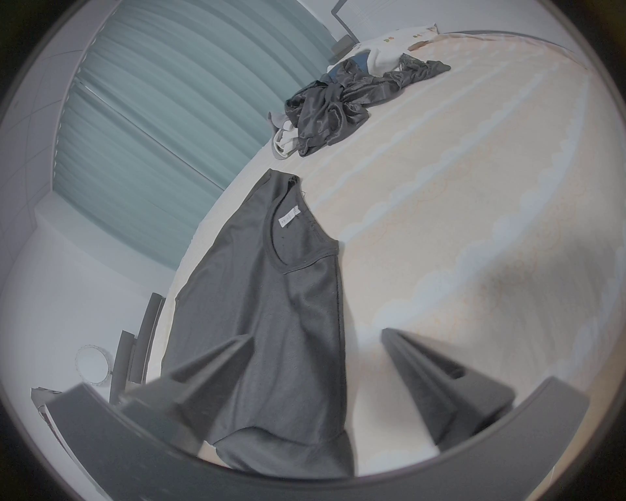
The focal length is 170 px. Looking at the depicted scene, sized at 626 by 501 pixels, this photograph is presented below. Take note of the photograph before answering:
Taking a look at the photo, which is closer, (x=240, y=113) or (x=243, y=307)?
(x=243, y=307)

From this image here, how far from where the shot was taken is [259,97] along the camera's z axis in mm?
1051

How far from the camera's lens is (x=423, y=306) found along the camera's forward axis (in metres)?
0.078

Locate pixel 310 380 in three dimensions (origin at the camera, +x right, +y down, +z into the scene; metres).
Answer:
(-0.002, 0.085, 0.093)

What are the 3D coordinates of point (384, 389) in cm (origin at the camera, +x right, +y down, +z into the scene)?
(3.8, 7.3, 6.9)

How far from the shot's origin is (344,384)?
0.082 m

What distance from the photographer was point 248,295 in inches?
7.62

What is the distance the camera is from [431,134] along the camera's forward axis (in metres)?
0.128

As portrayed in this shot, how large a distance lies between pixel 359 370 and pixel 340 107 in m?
0.341

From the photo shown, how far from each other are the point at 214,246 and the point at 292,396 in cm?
42.1

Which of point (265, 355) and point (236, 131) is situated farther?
point (236, 131)

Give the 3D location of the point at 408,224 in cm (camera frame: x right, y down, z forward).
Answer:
(6.7, -1.8, 10.7)

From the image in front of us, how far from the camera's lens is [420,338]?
71 mm

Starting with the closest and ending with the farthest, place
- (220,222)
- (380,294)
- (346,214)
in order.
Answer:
(380,294) → (346,214) → (220,222)

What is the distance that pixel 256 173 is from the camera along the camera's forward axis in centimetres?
60.8

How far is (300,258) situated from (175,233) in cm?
230.6

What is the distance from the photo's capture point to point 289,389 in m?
0.098

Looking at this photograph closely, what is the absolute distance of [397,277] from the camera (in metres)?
0.096

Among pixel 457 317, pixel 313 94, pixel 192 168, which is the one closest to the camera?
pixel 457 317

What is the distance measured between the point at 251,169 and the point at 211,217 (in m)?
0.418

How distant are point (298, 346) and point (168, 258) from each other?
274.1 cm

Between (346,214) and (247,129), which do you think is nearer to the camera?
(346,214)

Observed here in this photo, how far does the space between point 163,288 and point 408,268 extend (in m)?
2.790
